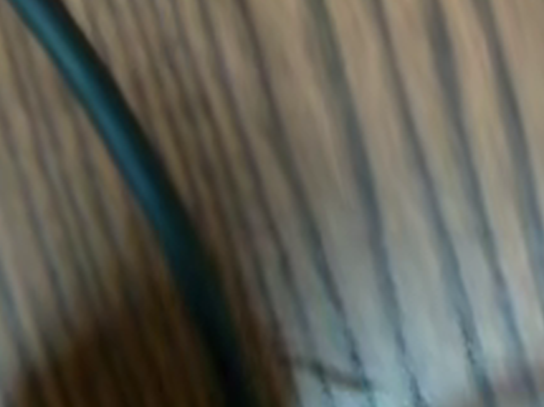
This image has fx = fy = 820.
[request] Give me the direct distance from the point at column 411, row 340 to the point at column 479, row 347. In m, please.
[reply] 0.009 m
[request] Estimate depth: the point at column 438, row 347.
A. 0.012 m
B. 0.054 m
C. 0.111 m
D. 0.026 m
[reply] C
[request] For this image, determine the depth of the point at column 522, row 64.
A. 0.067 m
B. 0.110 m
[reply] B
[request] Give the depth of the point at column 74, row 21 relative to the camera.
A. 0.098 m
B. 0.185 m
C. 0.052 m
[reply] A
[request] Give the depth of the point at column 479, row 347 relative to the camera.
A. 0.064 m
B. 0.112 m
C. 0.037 m
[reply] B
[request] I'd like the distance from the camera to the point at column 411, row 340.
A. 0.239 m
B. 0.110 m
C. 0.051 m
D. 0.519 m
[reply] B
